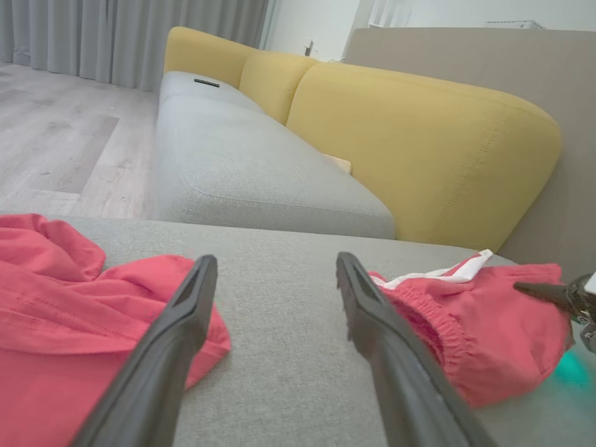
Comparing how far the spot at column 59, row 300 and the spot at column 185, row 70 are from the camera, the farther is the spot at column 185, row 70.
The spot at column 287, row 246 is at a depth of 40.3 cm.
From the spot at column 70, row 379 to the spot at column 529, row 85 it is 117.5 cm.
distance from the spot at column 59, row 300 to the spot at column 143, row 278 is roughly 5.9 cm
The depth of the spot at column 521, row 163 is 73.3 cm.
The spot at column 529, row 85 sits 89.4 cm from the camera.
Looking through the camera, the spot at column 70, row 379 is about 14.1 cm away.
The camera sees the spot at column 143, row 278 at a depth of 20.9 cm.
